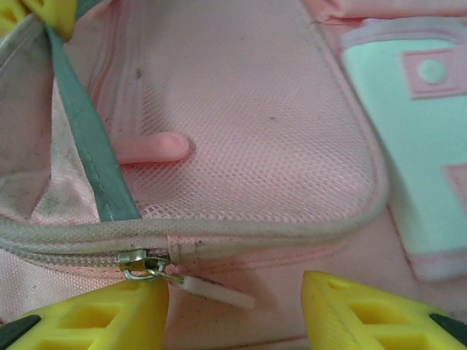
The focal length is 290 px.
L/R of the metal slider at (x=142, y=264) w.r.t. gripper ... Left
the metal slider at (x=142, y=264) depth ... 81 mm
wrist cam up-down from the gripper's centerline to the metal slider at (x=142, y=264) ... 15 mm up
